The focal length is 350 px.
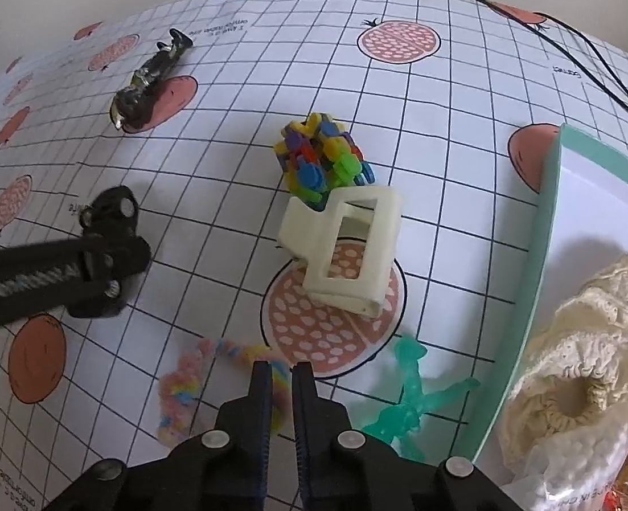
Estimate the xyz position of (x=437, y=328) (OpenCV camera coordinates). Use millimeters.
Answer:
(56, 32, 150)

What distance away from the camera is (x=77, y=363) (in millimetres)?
168

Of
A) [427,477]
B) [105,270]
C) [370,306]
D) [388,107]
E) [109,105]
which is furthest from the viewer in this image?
[109,105]

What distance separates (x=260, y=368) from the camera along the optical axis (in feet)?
0.368

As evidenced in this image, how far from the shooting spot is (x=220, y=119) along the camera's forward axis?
0.737 ft

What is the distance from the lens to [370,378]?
14.5 centimetres

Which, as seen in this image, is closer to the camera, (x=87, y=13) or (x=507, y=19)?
(x=507, y=19)

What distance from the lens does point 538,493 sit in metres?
0.072

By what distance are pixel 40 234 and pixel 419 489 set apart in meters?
0.294

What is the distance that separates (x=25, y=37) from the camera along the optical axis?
453 millimetres

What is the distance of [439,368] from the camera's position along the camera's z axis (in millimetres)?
142

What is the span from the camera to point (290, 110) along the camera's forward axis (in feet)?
0.709

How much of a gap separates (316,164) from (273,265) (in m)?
0.054

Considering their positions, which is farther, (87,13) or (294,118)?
(87,13)

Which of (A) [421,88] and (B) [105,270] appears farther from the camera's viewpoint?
(A) [421,88]

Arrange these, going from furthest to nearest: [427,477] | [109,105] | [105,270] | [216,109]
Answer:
[109,105] → [216,109] → [105,270] → [427,477]

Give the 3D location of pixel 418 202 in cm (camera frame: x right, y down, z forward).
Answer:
(5.5, -2.8, 17.6)

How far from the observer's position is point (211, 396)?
0.496 feet

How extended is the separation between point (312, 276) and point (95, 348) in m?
0.136

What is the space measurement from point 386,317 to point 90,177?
0.773ft

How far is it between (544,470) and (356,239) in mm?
129

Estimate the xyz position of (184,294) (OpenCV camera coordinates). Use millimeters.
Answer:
(-68, 20, 175)

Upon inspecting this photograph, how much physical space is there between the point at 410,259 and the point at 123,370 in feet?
0.525
